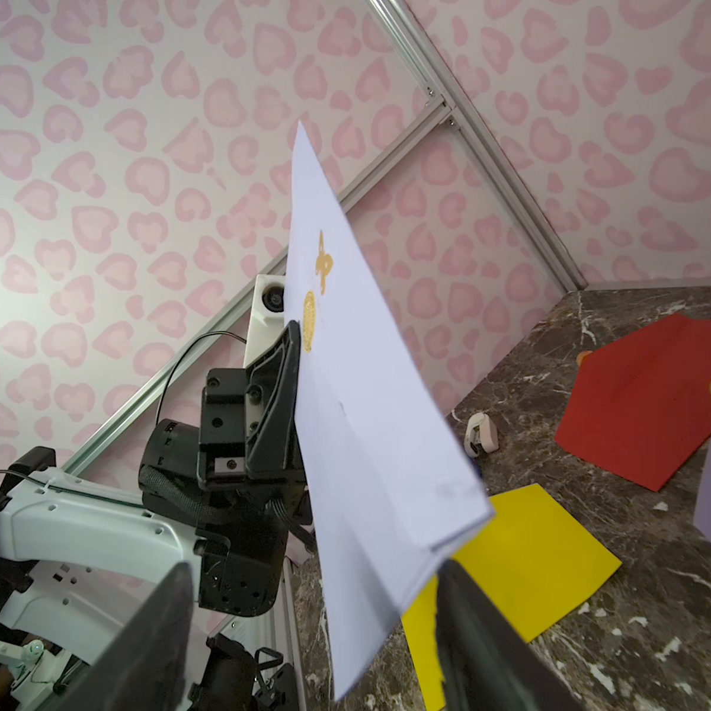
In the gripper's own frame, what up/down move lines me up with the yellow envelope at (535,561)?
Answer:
It's 26.9 cm down.
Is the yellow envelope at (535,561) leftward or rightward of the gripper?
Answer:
That's right.
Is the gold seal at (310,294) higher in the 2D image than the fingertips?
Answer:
Yes.
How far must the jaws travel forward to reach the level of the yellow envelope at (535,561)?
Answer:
Around 21.7 cm to go.
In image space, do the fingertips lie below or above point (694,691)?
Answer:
The fingertips appear above point (694,691) in the image.
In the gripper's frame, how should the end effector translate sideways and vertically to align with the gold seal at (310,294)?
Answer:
It's 0.2 cm left and 3.4 cm up.
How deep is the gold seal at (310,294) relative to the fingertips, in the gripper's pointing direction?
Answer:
Roughly 10.1 cm ahead of the tips.
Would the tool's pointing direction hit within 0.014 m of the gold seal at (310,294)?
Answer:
No
